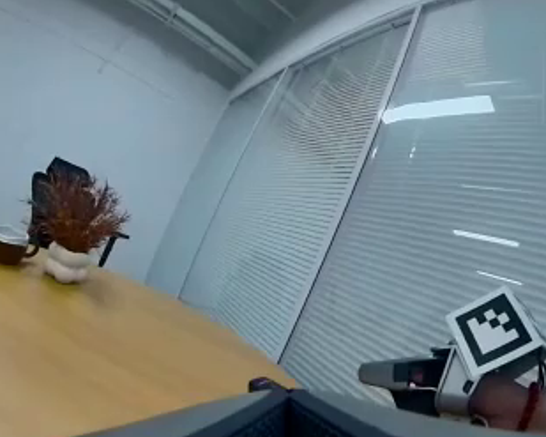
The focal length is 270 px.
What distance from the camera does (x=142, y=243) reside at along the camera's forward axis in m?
2.685

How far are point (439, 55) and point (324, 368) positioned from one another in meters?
1.258

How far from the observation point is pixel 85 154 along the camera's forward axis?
2.372m

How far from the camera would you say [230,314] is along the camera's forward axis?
1.205 meters

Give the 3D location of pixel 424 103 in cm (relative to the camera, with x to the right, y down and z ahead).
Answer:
(53.9, -43.6, 86.8)

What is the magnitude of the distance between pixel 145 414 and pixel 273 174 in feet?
4.284

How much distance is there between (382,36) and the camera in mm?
1287

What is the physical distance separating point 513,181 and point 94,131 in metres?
3.115

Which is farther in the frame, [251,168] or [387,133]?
[251,168]

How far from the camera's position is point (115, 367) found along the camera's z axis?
344mm

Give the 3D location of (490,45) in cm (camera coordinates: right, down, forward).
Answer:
(76.9, -67.6, 73.8)

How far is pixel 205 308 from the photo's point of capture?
141.7cm

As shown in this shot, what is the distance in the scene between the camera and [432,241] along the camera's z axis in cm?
64.4

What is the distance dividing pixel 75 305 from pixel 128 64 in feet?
9.740

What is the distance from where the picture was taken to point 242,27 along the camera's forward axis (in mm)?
2789

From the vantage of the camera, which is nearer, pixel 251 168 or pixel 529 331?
pixel 529 331

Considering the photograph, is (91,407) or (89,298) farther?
(89,298)

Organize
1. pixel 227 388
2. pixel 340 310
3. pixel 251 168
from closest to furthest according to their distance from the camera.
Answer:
pixel 227 388 < pixel 340 310 < pixel 251 168

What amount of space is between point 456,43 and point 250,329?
1455mm

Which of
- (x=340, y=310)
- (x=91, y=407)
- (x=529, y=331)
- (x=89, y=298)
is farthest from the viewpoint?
(x=340, y=310)

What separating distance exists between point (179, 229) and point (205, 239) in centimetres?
71.2

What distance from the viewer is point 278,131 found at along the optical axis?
5.472 feet

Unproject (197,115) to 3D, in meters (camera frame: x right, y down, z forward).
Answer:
(-0.865, -1.179, 2.991)
